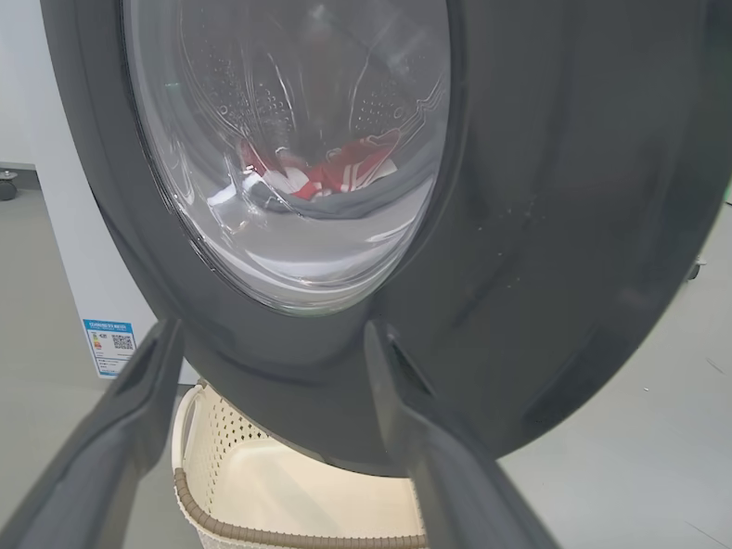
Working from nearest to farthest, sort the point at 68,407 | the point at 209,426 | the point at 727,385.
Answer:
the point at 209,426 → the point at 68,407 → the point at 727,385

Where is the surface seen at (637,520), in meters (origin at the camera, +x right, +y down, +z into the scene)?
(0.330, 0.302, 0.600)

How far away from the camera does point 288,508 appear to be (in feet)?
1.702

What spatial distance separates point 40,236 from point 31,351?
399 millimetres

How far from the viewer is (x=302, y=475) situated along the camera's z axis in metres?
0.558

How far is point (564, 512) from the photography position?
0.590m

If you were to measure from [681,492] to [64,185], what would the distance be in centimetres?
84.6

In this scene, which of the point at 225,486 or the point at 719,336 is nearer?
the point at 225,486

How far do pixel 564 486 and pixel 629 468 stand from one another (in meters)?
0.109

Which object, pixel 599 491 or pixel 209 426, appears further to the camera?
pixel 599 491

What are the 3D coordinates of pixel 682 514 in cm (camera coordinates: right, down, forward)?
(39.3, 30.2, 62.1)

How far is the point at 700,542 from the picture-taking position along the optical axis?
1.932 feet

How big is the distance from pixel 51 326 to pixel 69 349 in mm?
75

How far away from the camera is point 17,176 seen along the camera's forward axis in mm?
1064

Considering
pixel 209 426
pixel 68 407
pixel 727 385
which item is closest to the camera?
pixel 209 426

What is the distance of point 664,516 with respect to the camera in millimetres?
613

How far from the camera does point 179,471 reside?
37.1 cm

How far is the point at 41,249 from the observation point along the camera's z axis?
0.877 metres

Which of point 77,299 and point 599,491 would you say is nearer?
point 77,299

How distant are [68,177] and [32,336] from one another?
1.308 feet

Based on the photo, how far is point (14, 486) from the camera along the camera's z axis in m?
0.466

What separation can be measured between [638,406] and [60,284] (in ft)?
3.346

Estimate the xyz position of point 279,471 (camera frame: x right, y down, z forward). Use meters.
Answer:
(-0.107, 0.250, 0.555)
